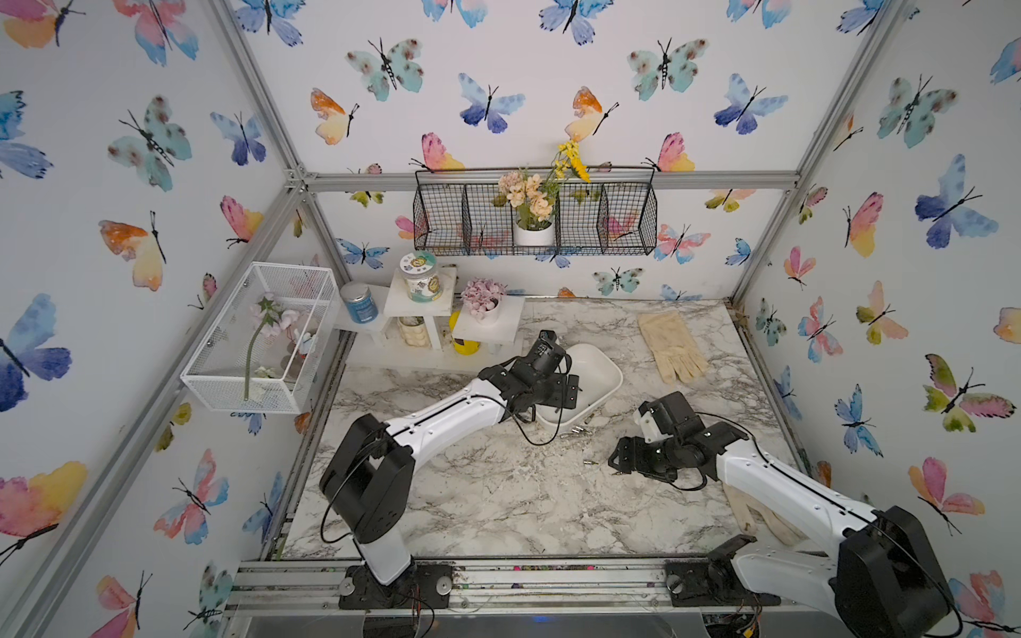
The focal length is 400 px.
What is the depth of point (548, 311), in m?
1.22
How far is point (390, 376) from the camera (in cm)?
106.3
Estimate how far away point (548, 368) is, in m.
0.69
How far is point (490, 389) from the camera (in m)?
0.60
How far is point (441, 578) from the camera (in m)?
0.76
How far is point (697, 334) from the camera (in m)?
1.15
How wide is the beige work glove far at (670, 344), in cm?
14.0
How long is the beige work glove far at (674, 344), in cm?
22.9
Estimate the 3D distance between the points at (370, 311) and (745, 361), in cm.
98.7
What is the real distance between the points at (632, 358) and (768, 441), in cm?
37.2
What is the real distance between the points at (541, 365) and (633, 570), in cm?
46.1
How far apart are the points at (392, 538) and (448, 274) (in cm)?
59.7
